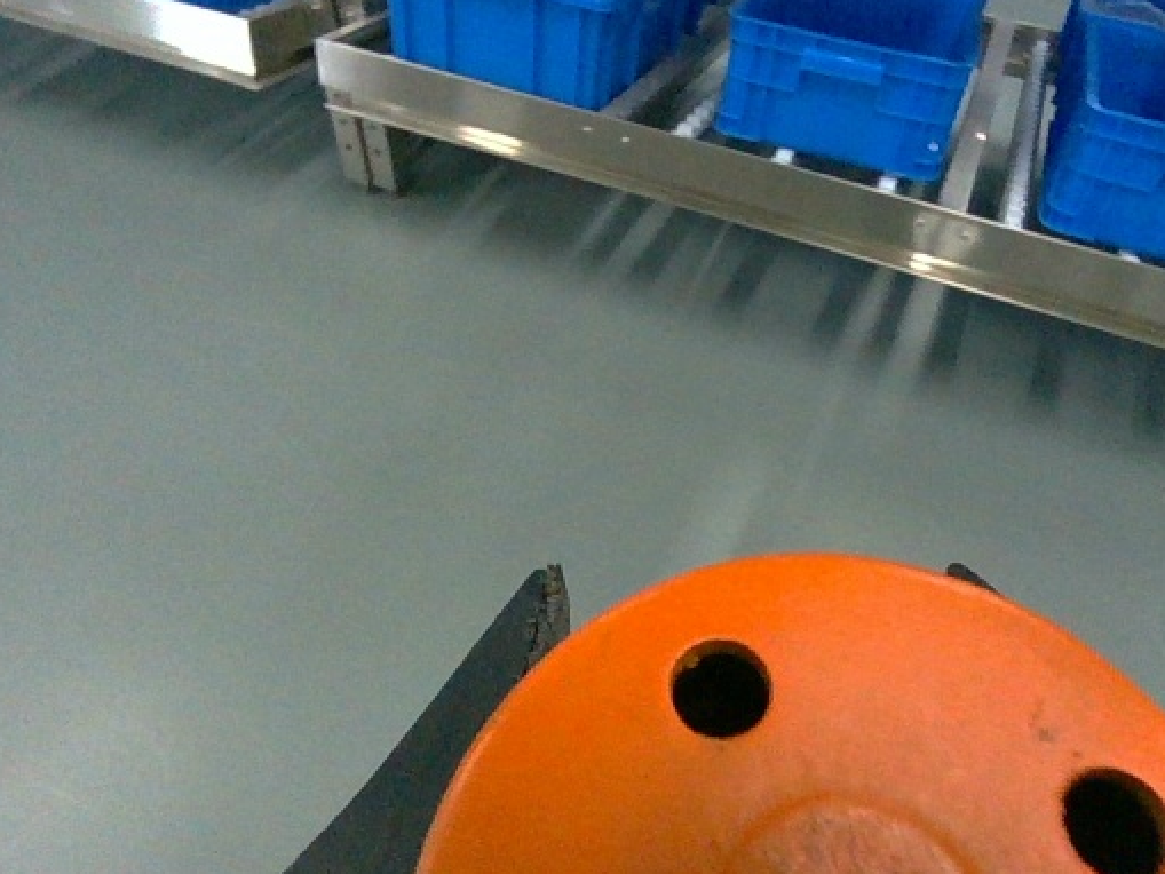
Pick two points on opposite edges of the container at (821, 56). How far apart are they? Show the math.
Actual size ~ 30.3 cm
Opposite edges: (732, 39), (964, 85)
Size in pixels = sqrt((964 - 732)**2 + (85 - 39)**2) = 237 px
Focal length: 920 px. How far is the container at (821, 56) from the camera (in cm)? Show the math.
Distance from the camera = focal length * actual size / size in pixels = 920 * 30.3 / 237 = 117.6 cm
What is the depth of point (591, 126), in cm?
126.4
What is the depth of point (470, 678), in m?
0.09
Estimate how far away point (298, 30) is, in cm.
146.1
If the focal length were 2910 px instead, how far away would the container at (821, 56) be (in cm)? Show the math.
Distance from the camera = focal length * actual size / size in pixels = 2910 * 30.3 / 237 = 372.0 cm
